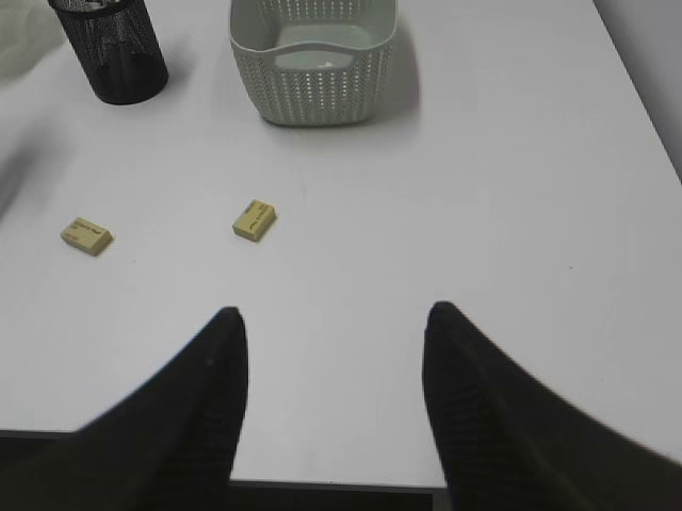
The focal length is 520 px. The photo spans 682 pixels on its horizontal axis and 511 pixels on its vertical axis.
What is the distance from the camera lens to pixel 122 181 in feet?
1.49

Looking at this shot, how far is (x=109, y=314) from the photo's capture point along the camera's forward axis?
1.226ft

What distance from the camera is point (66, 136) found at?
0.49 m

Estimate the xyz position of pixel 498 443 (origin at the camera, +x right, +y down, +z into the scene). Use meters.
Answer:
(0.022, 0.029, 0.075)

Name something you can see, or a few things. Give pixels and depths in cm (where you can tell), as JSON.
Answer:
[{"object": "pen holder", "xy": [112, 48], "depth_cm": 48.1}, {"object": "small white scrap", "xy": [327, 64]}]

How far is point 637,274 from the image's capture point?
37.9 cm

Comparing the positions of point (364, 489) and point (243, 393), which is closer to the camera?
point (243, 393)

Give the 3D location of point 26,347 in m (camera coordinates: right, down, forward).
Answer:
(-0.216, 0.076, 0.360)

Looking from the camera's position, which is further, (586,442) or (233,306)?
(233,306)

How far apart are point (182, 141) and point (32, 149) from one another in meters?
0.14

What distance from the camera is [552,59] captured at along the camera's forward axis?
0.54m

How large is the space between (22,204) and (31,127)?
0.10 m

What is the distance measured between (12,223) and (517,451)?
467 millimetres

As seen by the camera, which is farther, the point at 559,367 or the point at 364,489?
the point at 559,367

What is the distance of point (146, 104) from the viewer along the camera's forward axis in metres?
0.52

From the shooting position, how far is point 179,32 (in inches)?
23.46

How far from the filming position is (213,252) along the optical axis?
40.5cm

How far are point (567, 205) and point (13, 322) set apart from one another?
42.4 centimetres
